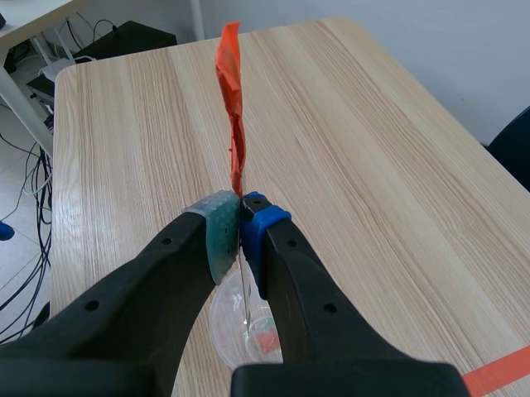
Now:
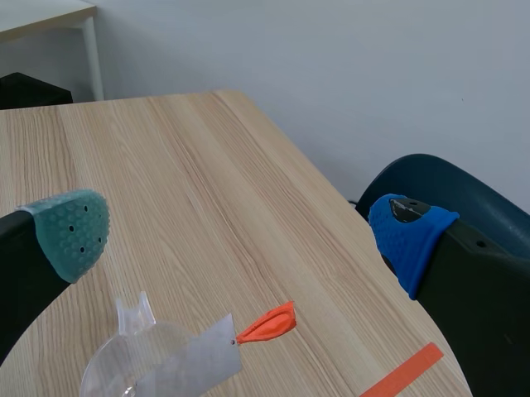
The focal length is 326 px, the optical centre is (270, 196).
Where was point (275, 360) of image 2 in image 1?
[391, 312]
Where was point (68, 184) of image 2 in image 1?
[182, 124]
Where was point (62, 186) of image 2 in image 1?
[177, 127]
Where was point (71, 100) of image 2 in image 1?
[176, 43]
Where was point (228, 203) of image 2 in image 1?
[338, 144]
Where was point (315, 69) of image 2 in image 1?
out of view
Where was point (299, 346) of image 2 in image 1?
[418, 302]
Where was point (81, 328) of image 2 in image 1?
hidden
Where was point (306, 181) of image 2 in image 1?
[428, 119]
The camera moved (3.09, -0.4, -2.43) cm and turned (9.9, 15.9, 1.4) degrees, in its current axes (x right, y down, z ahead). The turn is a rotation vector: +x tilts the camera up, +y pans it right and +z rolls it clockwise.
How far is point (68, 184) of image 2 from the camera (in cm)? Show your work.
Match in image 1: (182, 124)
Lens distortion: small
Corrected for the turn = (182, 124) rotated by (-9.9, -15.9, -1.4) degrees = (76, 180)
Shift in x = 76 - 68 = 8 px, too small to triangulate
Depth by eye ≈ 47.5 cm
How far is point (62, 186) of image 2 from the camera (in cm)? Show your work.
Match in image 1: (177, 127)
Lens distortion: small
Corrected for the turn = (177, 127) rotated by (-9.9, -15.9, -1.4) degrees = (70, 183)
Shift in x = 70 - 62 = 8 px, too small to triangulate
Depth by eye ≈ 46.9 cm
